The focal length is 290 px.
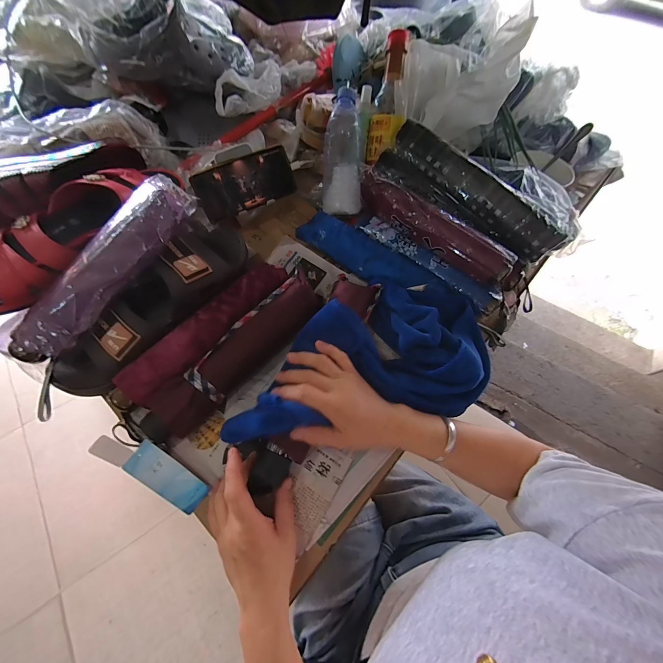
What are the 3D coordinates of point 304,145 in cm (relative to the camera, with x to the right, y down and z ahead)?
(-5.0, -34.2, 53.3)

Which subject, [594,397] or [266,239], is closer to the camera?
[266,239]

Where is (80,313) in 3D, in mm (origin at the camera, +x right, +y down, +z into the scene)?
(-292, -21, 337)

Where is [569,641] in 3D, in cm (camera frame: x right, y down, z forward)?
(15.3, 19.9, 18.6)

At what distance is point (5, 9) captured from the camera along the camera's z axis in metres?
0.488

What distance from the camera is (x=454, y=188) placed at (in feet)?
1.490

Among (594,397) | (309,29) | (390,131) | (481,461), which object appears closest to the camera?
(481,461)

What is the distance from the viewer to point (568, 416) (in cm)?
115.4

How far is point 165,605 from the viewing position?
2.804 ft

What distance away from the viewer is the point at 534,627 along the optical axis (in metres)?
0.201

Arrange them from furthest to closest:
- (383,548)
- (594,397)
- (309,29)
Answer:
1. (594,397)
2. (309,29)
3. (383,548)

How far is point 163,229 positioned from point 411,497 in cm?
54.6

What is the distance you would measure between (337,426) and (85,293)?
32.6 centimetres

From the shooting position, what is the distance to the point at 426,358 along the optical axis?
1.223 ft

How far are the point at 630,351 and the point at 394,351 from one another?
209.0cm

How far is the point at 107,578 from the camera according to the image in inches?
34.71

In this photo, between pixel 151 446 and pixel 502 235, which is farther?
pixel 502 235

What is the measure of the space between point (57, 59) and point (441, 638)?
3.102 feet

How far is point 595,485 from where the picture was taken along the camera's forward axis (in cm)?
25.9

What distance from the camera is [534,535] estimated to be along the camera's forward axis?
268mm

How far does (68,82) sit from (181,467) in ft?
2.242

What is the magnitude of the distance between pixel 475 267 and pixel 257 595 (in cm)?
46.2

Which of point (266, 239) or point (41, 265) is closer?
point (41, 265)
